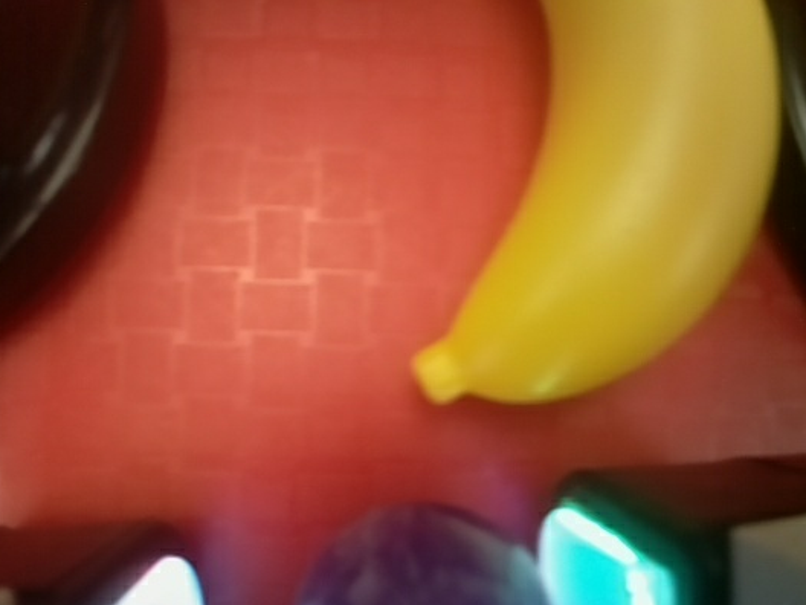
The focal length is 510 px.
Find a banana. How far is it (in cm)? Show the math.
Pixel: (634, 223)
Edge pixels: (531, 176), (743, 253)
Size in pixels = √((743 − 531)² + (253 − 176)²) = 226 px
Real size ≈ 2.3 cm
Depth = focal length × real size / size in pixels = 510 × 2.3 / 226 = 5.2 cm
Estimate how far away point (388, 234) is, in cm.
6.7
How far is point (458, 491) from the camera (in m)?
0.066
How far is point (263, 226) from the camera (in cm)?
6.6
